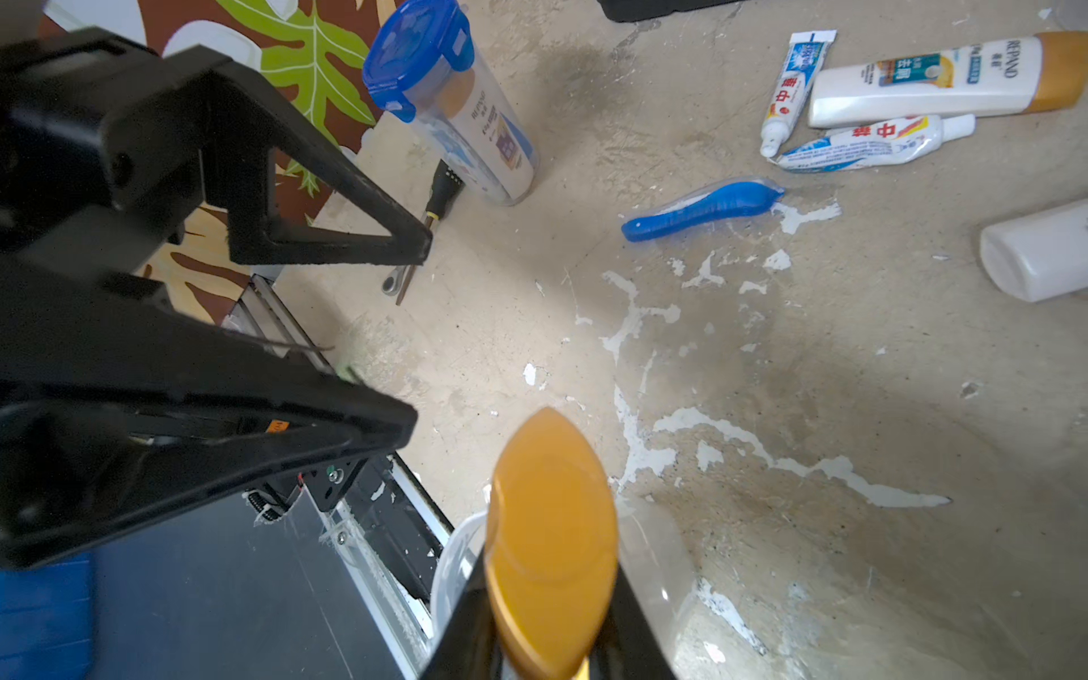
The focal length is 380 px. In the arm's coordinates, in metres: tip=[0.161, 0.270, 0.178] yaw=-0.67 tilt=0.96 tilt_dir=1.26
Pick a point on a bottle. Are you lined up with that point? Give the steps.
Bottle: pixel (923, 88)
Spot straight below the gripper: (666, 535)
Gap right in the picture ≈ 0.179 m
Gap up in the picture ≈ 0.223 m
Picture right, in the arm's axes = (cos(yaw), sin(yaw)) = (cos(-0.67), sin(-0.67)) = (0.784, -0.621)
Picture up, in the arm's axes = (-sin(yaw), cos(yaw)) = (0.621, 0.784)
Move = gap right × picture right + gap up × picture up = 0.179 × (0.784, -0.621) + 0.223 × (0.621, 0.784) = (0.279, 0.064) m
Target = tip + move = (0.161, 0.270) + (0.279, 0.064) = (0.440, 0.334) m
Distance to move = √(0.279² + 0.064²) = 0.286 m
Lined up (within 0.02 m)? 0.286 ≥ 0.02, so no
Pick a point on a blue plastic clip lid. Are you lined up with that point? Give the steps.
Blue plastic clip lid: pixel (425, 34)
Spot straight below the gripper: (666, 535)
Gap right in the picture ≈ -0.097 m
Gap up in the picture ≈ 0.290 m
Picture right, in the arm's axes = (cos(yaw), sin(yaw)) = (cos(-0.67), sin(-0.67)) = (0.784, -0.621)
Picture up, in the arm's axes = (-sin(yaw), cos(yaw)) = (0.621, 0.784)
Move = gap right × picture right + gap up × picture up = -0.097 × (0.784, -0.621) + 0.290 × (0.621, 0.784) = (0.104, 0.288) m
Target = tip + move = (0.161, 0.270) + (0.104, 0.288) = (0.265, 0.558) m
Distance to move = √(0.104² + 0.288²) = 0.306 m
Lined up (within 0.02 m)? 0.306 ≥ 0.02, so no
